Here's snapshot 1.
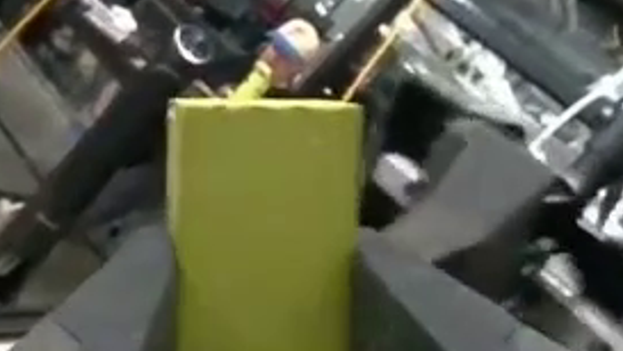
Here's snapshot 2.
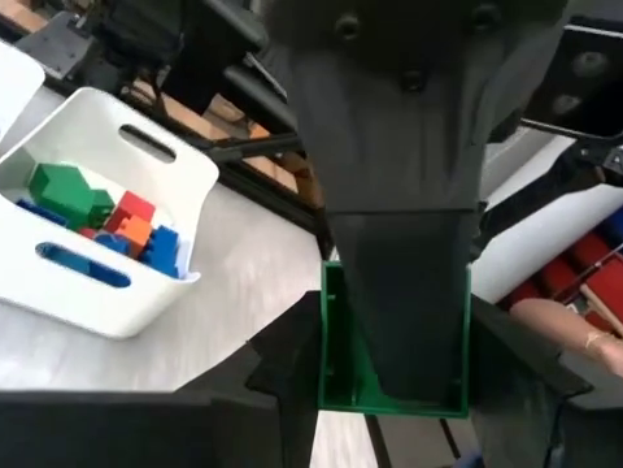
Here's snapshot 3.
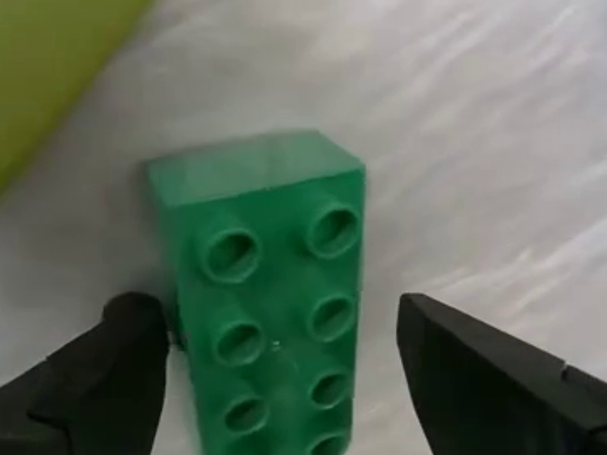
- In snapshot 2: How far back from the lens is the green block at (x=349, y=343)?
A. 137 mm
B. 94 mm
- B
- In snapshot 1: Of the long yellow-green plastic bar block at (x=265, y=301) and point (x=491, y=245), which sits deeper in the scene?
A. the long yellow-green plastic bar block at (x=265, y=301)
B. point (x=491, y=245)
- B
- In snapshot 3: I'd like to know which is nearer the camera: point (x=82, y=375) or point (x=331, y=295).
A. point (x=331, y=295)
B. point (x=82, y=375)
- B
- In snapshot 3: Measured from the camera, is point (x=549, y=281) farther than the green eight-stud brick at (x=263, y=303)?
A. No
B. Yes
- B
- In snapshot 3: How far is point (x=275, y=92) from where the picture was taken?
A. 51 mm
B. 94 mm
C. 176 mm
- B
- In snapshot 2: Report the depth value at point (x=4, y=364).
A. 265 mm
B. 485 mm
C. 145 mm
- A
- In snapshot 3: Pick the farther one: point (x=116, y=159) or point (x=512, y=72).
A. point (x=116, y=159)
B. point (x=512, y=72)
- B
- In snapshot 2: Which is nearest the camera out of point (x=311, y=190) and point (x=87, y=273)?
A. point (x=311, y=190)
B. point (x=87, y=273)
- B
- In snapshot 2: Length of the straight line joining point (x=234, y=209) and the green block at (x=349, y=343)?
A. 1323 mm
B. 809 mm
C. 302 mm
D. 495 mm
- D
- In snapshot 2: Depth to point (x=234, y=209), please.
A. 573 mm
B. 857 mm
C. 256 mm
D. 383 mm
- A
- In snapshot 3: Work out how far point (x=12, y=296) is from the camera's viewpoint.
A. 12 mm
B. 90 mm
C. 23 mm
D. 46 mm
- B
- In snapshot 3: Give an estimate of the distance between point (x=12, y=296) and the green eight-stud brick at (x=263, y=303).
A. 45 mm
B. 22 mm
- A
